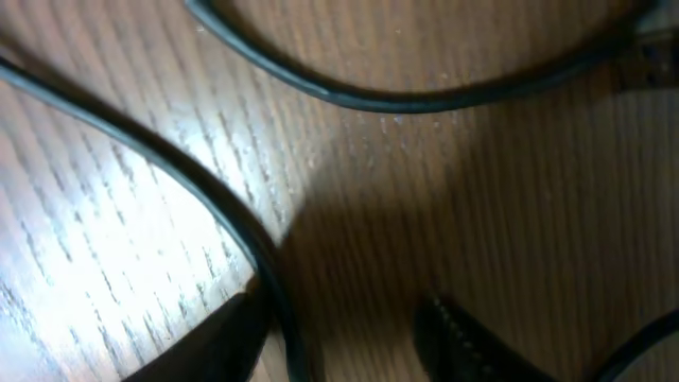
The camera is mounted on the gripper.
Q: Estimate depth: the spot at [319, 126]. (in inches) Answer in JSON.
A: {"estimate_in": 3}
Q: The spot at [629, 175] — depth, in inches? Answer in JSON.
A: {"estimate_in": 3}
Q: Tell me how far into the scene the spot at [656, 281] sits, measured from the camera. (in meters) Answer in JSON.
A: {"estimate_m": 0.10}
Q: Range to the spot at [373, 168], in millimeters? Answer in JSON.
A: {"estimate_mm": 88}
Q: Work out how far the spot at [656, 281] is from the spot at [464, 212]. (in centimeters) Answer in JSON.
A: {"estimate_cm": 6}
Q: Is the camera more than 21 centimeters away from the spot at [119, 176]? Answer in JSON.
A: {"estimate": false}
